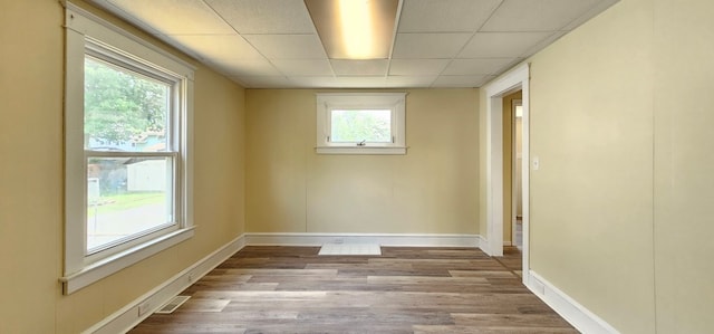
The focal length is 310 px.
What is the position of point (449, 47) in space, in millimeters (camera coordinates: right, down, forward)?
(793, -1029, 2701)

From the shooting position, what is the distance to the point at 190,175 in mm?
3002

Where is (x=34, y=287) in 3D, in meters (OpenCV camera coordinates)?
(-1.68, 0.63, 1.63)

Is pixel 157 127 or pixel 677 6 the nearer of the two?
pixel 677 6

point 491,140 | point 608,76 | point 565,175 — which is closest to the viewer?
point 608,76

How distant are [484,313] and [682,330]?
117 centimetres

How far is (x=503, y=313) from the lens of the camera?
2.51 metres

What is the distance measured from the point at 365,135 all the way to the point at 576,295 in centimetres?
293

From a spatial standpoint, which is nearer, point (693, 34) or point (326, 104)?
point (693, 34)

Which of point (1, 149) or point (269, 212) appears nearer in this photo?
point (1, 149)

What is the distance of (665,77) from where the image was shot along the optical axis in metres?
1.64

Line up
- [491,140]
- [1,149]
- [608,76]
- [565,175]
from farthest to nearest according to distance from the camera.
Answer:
[491,140] > [565,175] > [608,76] > [1,149]

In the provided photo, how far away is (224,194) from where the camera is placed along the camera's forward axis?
12.4 ft

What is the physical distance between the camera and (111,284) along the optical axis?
6.94 feet

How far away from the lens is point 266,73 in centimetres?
356

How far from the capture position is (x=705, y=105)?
1438 millimetres

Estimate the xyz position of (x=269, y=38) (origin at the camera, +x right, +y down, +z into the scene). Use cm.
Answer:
(-70, -103, 252)

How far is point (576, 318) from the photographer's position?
231cm

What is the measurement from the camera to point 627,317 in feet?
6.22

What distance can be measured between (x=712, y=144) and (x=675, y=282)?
711 mm

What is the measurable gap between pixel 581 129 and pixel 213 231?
3615 millimetres

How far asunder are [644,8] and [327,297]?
2.95 metres

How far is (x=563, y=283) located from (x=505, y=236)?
6.68ft
